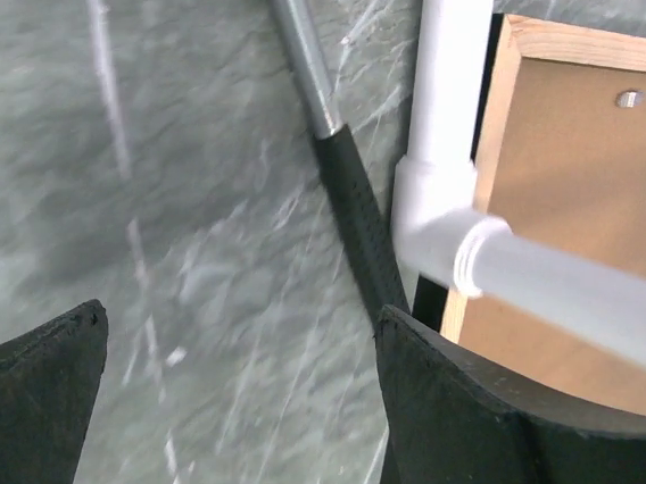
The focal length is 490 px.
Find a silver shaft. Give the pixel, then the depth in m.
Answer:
(296,47), 0.180 m

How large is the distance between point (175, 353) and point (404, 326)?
4.31 inches

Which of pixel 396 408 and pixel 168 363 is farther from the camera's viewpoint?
pixel 168 363

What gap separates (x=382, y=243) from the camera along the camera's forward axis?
219 millimetres

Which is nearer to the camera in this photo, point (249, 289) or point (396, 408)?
point (396, 408)

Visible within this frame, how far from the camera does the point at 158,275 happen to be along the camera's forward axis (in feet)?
0.589

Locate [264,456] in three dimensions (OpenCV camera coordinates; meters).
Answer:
(-0.029, 0.107, 0.241)

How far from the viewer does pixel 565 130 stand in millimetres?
268

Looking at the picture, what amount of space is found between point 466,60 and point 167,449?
0.203 meters

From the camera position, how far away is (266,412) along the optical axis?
232 millimetres

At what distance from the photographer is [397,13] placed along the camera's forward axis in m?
0.203

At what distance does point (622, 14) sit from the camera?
0.281 m

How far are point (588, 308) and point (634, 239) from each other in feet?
0.702

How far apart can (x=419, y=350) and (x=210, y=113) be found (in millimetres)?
111

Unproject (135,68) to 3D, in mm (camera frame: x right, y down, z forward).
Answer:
(-61, -56, 153)

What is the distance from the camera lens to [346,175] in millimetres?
200

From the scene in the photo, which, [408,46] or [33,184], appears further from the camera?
[408,46]

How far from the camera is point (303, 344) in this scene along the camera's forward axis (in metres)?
0.231

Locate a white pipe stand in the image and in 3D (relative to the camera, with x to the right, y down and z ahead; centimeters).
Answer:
(452, 92), at (4.9, -5.8, 20.0)
